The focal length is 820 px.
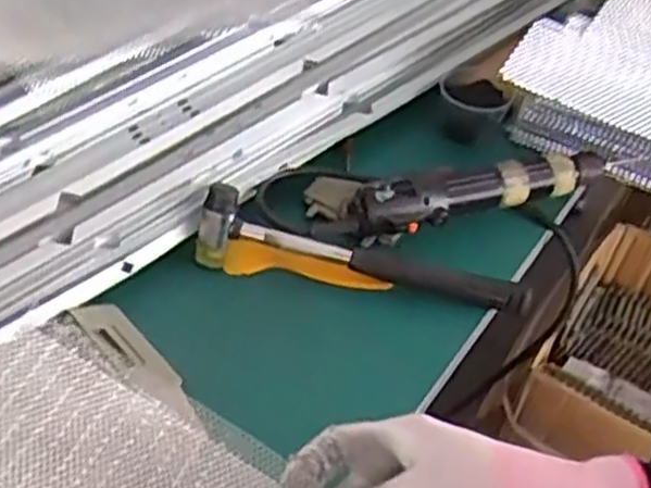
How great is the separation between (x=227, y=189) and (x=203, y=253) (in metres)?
0.053

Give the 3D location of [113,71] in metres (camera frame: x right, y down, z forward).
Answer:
(-0.154, -0.126, 0.584)

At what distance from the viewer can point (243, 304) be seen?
2.090 feet

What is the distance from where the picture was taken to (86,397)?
18.13 inches

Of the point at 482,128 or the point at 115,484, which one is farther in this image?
the point at 482,128

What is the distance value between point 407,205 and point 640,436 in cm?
27.7

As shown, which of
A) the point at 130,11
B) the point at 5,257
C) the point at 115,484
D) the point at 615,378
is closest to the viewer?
the point at 115,484

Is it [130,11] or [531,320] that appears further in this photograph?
[531,320]

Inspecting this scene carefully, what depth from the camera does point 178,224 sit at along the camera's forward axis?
0.597m

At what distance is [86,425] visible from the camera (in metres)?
0.453

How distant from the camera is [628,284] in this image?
0.874 metres

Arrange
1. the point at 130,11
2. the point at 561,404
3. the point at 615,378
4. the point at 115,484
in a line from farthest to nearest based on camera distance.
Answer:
the point at 615,378, the point at 561,404, the point at 130,11, the point at 115,484

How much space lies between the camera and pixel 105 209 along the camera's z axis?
1.882 feet

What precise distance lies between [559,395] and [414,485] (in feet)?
1.077

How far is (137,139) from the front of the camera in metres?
0.630

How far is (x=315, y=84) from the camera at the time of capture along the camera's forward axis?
0.687m

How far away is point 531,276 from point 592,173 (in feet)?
0.321

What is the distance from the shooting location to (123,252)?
56.7 centimetres

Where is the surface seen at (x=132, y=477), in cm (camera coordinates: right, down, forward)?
(-10.8, 13.1, 45.3)

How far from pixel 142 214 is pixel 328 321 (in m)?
0.167

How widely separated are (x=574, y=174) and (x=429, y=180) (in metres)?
0.120

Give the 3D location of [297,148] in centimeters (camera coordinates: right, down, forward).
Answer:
(-2.3, -7.8, 66.2)

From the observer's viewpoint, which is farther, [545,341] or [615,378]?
[615,378]
